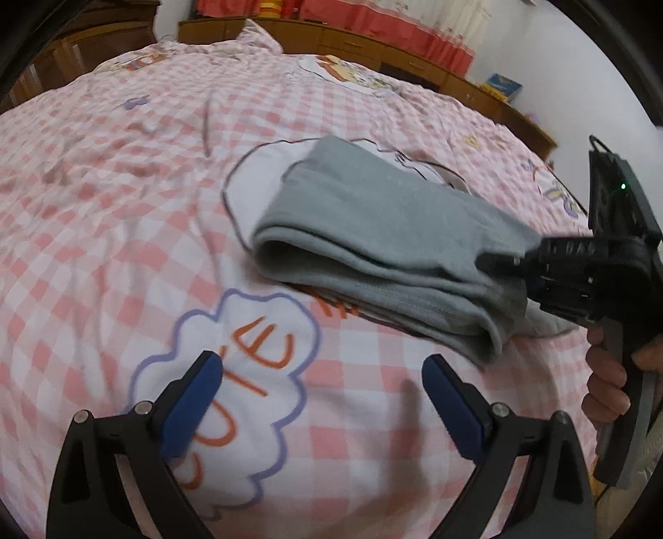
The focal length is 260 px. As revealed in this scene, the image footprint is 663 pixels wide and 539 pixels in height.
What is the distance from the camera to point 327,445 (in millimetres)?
94

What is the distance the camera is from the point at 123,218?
0.143m

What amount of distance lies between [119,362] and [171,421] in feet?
0.171

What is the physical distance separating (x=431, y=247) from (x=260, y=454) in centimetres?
15.4

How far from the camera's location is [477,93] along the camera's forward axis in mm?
1445

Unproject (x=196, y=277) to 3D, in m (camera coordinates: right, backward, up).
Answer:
(-0.068, -0.128, 0.003)

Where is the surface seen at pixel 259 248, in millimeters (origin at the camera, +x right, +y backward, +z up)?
(-33, -134, 19)

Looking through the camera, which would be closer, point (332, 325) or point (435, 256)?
point (332, 325)

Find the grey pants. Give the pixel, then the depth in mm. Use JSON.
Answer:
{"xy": [385, 232], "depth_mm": 157}

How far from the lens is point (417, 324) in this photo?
0.453ft

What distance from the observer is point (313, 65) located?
0.481m

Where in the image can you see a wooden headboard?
[373,46]

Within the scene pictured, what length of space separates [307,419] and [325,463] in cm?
2.2

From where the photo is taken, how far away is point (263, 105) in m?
0.291

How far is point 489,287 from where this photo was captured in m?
0.136

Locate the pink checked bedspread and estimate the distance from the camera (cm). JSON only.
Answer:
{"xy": [124, 216], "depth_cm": 14.4}

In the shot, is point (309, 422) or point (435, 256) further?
point (435, 256)

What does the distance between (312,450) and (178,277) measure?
0.359ft

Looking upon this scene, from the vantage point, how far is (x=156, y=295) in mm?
110

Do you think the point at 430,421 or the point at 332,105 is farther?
the point at 332,105
